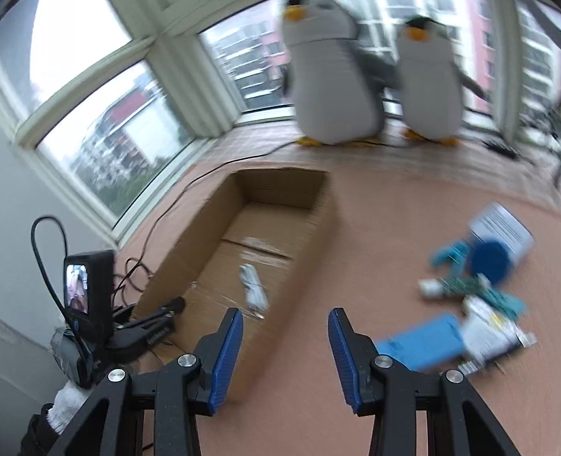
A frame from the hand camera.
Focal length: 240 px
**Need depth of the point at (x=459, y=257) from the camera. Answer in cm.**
20.1 cm

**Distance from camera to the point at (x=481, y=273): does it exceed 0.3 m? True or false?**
False

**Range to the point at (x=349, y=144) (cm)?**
41.0 cm

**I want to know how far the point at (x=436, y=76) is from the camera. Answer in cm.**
24.8 cm

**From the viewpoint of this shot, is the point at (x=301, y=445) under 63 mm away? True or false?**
False

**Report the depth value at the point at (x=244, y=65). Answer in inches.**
20.6 in

